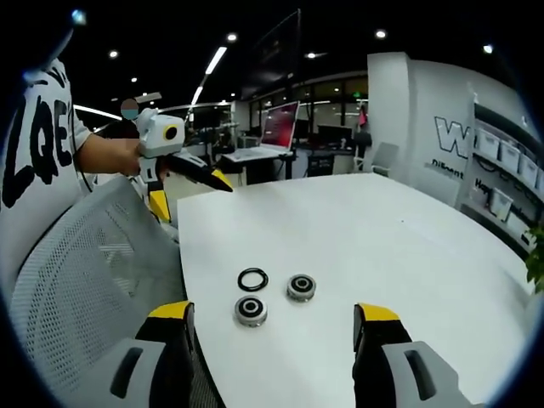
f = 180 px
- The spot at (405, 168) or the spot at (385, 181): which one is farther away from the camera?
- The spot at (405, 168).
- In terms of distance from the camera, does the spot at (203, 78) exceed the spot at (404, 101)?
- Yes.
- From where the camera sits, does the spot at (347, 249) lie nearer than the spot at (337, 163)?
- Yes.
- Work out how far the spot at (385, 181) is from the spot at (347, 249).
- 0.8 metres.
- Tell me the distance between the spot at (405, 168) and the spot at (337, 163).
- 0.9 metres.
